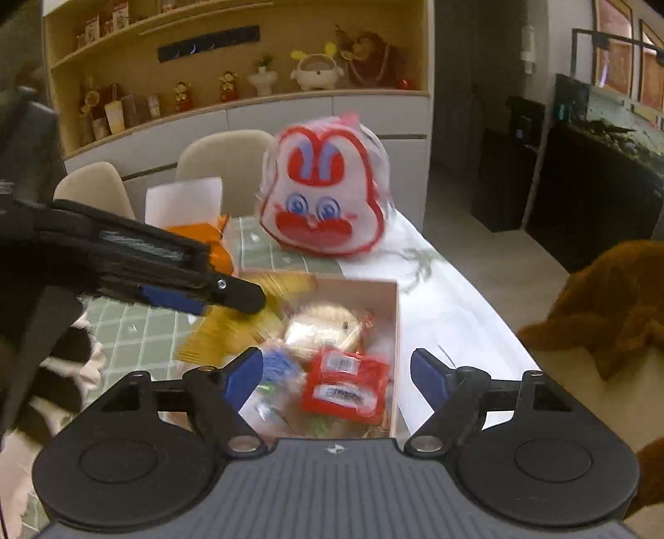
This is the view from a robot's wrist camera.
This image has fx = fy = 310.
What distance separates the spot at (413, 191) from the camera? 1.39 m.
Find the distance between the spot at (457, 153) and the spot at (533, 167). 0.83 m.
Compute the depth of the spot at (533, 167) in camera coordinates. 1.79 m.
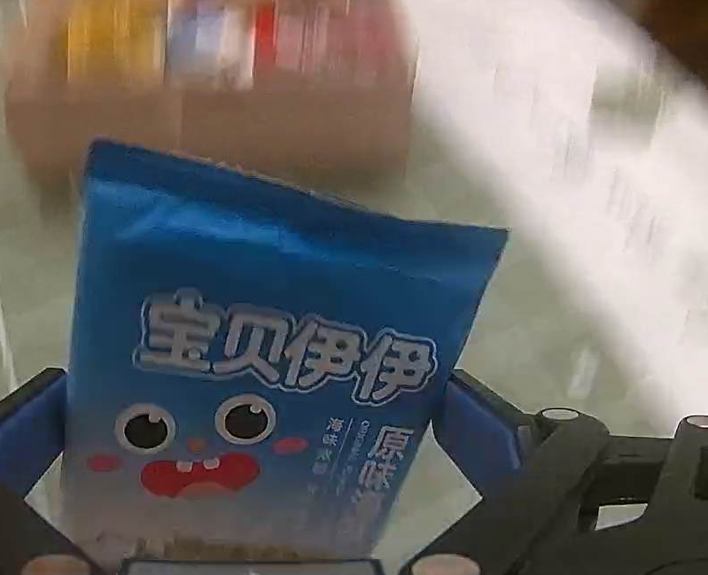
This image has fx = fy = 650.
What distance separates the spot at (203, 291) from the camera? 0.10 m.
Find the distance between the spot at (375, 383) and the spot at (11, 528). 0.07 m.
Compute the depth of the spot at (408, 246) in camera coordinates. 0.10 m.
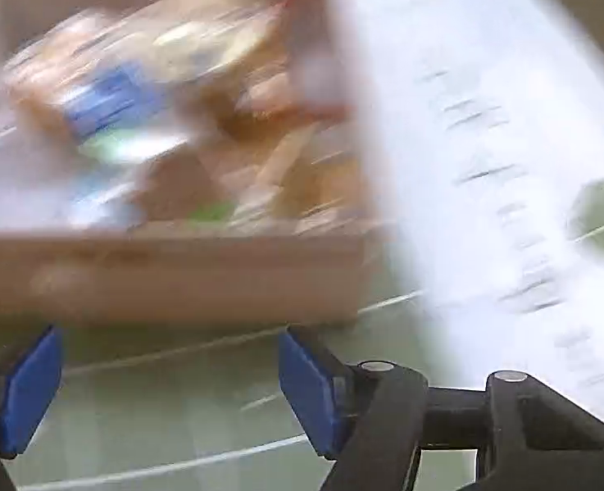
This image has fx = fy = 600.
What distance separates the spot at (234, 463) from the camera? 0.22 m.
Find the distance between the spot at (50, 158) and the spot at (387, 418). 0.26 m.
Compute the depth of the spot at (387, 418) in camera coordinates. 0.08 m.
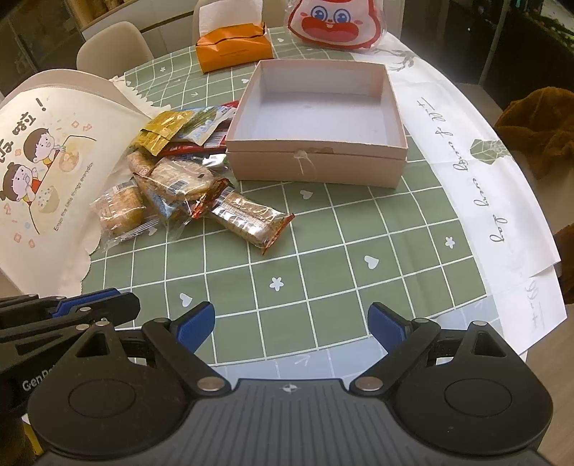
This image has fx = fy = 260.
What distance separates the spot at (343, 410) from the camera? 0.05 m.
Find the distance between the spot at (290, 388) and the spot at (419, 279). 0.24 m.
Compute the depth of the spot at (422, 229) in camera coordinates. 0.28 m.
